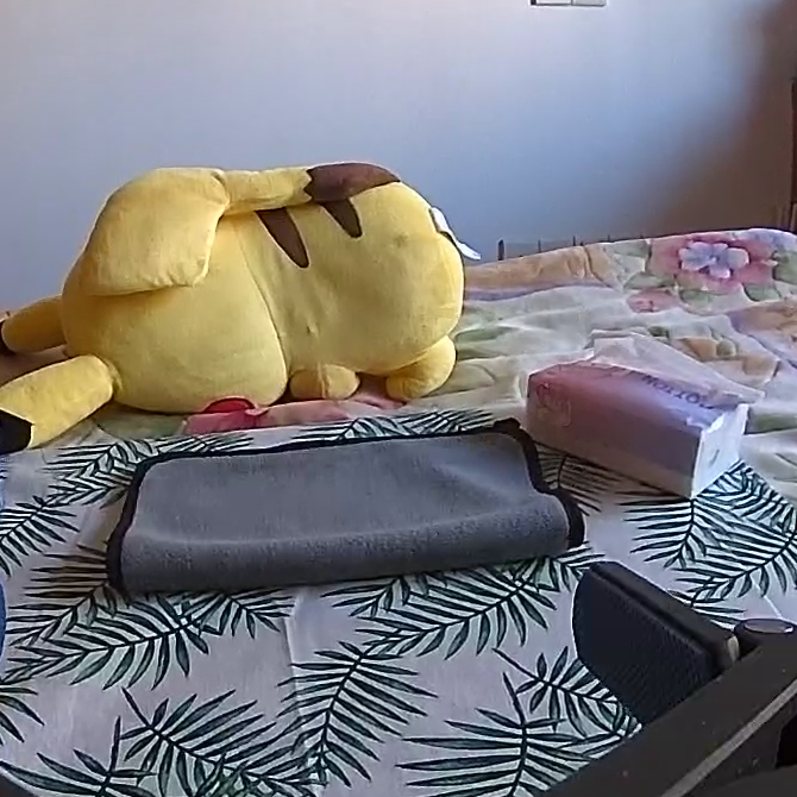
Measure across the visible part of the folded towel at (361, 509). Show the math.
True size ≈ 28.7 cm
Edge pixels: (112, 534), (549, 491)
Apparent size = √((549 - 112)² + (534 - 491)²) = 439 px
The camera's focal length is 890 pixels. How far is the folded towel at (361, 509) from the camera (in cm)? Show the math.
Distance from the camera = focal length · true size / apparent size = 890 · 28.7 / 439 = 58.2 cm
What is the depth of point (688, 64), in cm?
172.8
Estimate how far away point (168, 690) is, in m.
0.43
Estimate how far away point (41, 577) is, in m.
0.53
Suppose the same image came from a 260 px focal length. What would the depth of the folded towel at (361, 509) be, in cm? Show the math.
Distance from the camera = focal length · true size / apparent size = 260 · 28.7 / 439 = 17.0 cm
